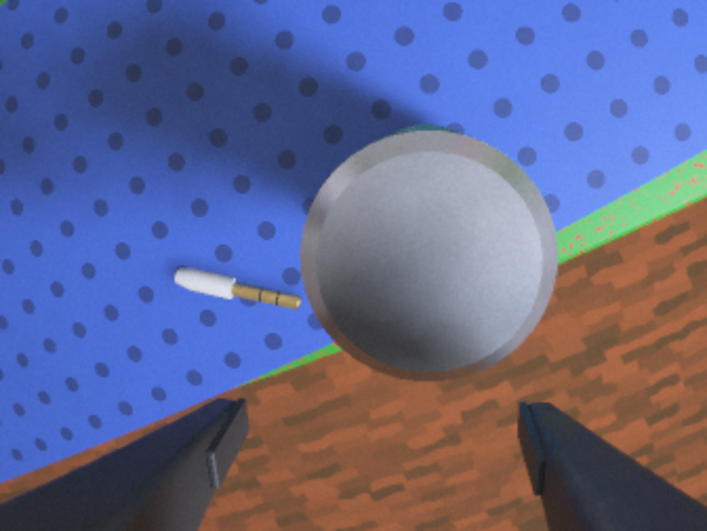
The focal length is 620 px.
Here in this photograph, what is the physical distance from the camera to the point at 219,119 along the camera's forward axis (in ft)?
0.832

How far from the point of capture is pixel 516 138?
0.242 m

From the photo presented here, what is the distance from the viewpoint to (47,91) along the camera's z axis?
26.0 cm

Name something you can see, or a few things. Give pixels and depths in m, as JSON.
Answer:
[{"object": "plug", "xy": [234, 289], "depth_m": 0.262}, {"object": "can", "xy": [428, 256], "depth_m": 0.121}]

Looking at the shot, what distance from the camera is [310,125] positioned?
25.0 cm
